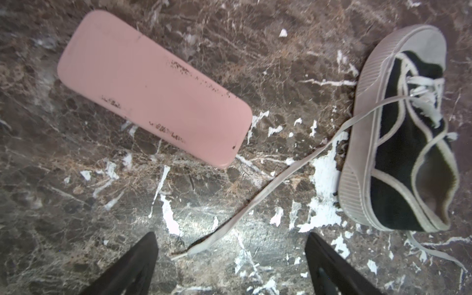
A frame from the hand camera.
**Does the direction the gripper faces take it within 0.04 m of the pink case at (153, 86)? (yes/no)**
No.

**What is the forward (approach-axis) distance from the jaw tips to the pink case at (153, 86)?**
0.091 m.

